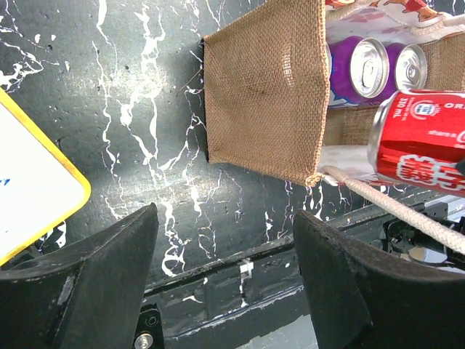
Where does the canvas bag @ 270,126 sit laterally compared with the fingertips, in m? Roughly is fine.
0.04 meters to the right, roughly.
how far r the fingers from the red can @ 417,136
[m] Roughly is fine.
roughly 0.13 meters
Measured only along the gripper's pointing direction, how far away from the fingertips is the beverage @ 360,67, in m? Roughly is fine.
0.16 meters or so.
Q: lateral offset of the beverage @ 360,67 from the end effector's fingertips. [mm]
122 millimeters to the right to line up with the beverage @ 360,67.
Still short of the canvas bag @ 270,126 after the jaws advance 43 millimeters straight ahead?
Yes
